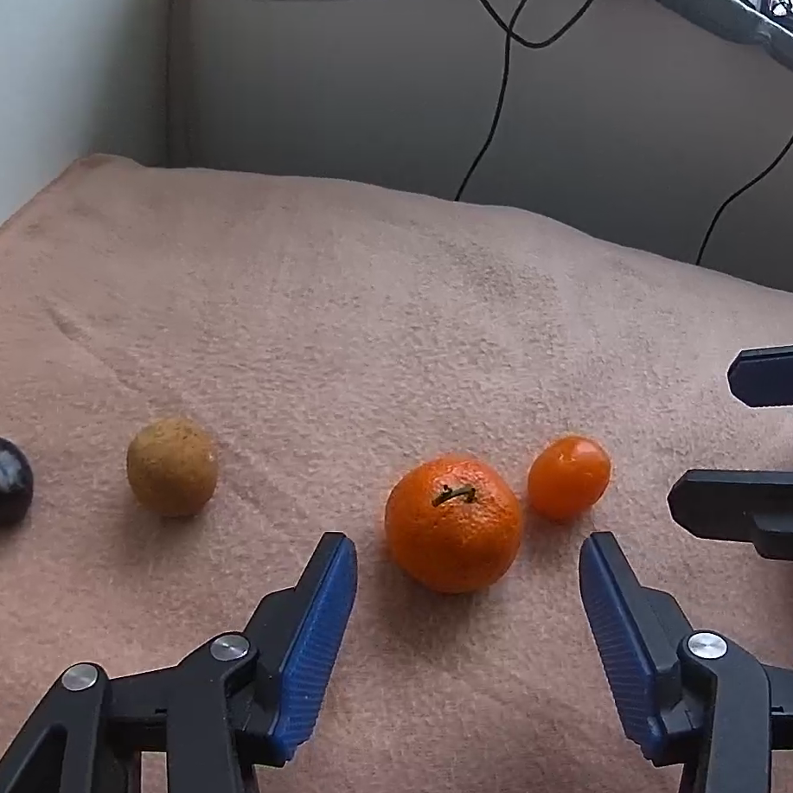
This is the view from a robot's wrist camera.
Input: A person stands in front of the camera, facing it. Which of their hands, right or left, is nearer to the round tan-brown fruit @ x=173, y=466?
[a] left [b] right
Output: b
Input: To swap the round tan-brown fruit @ x=173, y=466 and the smaller oval orange citrus @ x=568, y=477, which way should someone at the camera slide the round tan-brown fruit @ x=173, y=466, left or right?
[a] left [b] right
Output: b
Input: Were the photo reflected across its horizontal midline, where would the smaller oval orange citrus @ x=568, y=477 end up, right or left?
[a] right [b] left
Output: a
